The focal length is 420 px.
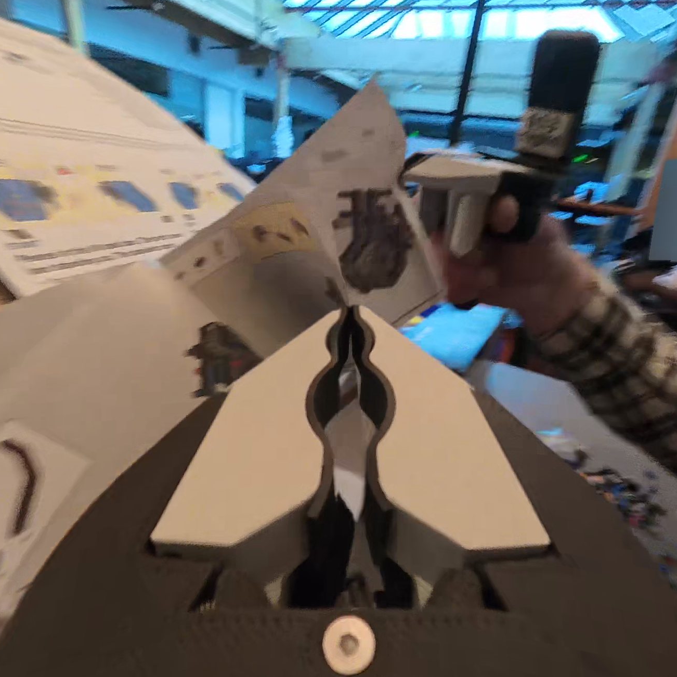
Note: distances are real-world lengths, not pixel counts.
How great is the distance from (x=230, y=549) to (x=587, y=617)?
5.0cm

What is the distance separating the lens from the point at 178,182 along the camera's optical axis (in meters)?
0.337

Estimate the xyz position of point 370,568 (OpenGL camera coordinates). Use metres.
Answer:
(0.029, -0.209, -0.370)

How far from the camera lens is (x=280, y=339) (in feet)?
0.771

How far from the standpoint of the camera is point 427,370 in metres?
0.101

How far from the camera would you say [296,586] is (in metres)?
0.328

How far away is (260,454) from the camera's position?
7.9cm

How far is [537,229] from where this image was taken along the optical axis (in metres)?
0.285

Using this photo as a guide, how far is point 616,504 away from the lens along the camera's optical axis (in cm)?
48.3

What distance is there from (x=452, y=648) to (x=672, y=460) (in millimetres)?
457

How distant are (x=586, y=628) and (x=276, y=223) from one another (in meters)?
0.192

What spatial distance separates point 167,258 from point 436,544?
8.33 inches

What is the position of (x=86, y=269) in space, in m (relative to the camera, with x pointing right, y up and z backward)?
(-0.129, 0.035, -0.220)

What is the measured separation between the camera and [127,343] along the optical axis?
0.637 ft

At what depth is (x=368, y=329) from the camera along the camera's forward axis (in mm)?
118

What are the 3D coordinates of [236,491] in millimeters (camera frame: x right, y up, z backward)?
(-18, -27, -72)

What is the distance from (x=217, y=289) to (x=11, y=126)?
148 millimetres
